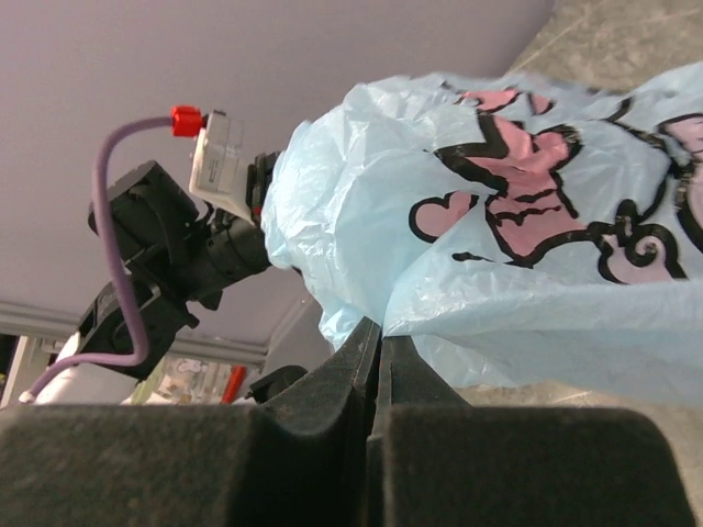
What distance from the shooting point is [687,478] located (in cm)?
30.5

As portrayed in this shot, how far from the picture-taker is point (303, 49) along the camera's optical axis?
0.549 metres

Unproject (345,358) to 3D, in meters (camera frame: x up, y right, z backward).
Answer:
(-0.020, -0.001, -0.103)

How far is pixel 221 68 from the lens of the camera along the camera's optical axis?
549mm

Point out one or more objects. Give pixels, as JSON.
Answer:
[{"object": "bag", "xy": [544, 210]}]

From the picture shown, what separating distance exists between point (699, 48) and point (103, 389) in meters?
0.570

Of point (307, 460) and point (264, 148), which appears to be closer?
point (307, 460)

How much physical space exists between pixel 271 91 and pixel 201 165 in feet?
0.914

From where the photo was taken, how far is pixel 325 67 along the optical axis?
568mm

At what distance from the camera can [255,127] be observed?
1.990 ft

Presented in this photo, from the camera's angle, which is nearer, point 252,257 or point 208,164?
point 208,164

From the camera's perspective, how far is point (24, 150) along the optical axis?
22.78 inches

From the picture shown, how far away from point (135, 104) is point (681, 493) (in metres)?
0.627

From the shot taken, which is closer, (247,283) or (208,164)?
(208,164)

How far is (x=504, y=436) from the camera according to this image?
0.102ft

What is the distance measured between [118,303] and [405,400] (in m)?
0.371

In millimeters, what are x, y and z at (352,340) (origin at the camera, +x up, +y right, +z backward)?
(-19, 0, -115)

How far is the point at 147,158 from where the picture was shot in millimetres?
611
